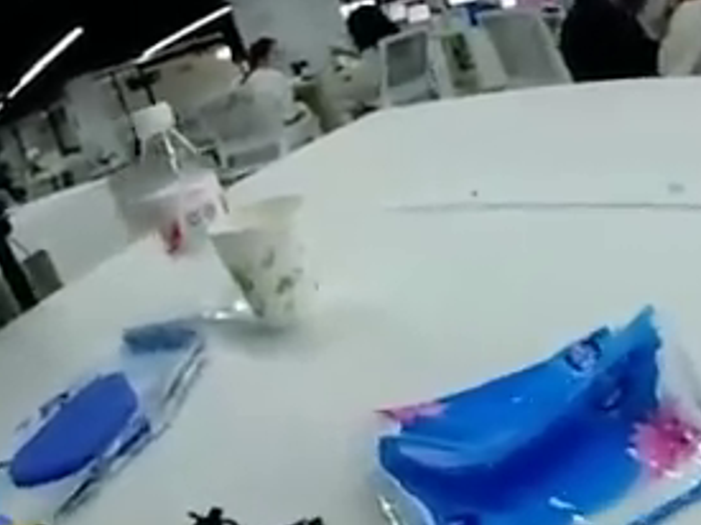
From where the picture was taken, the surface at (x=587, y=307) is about 29.0 cm away.
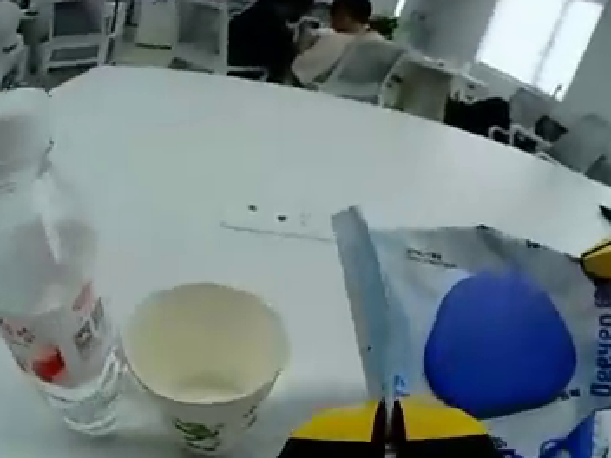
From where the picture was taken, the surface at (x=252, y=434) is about 19.2 cm away.
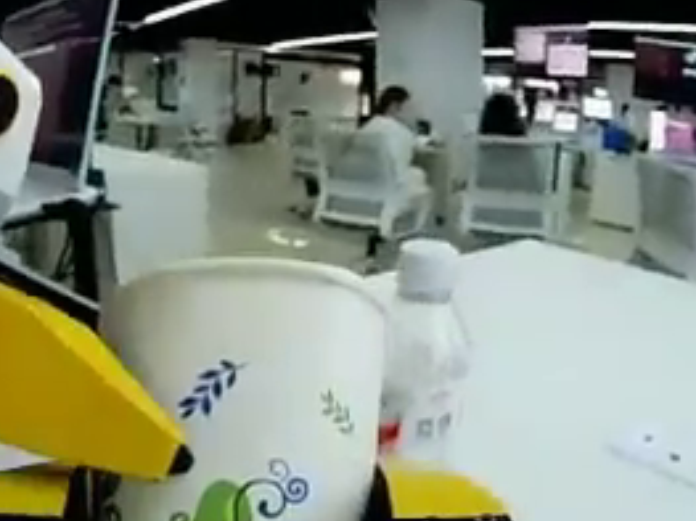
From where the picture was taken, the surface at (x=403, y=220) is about 306.0 cm away.
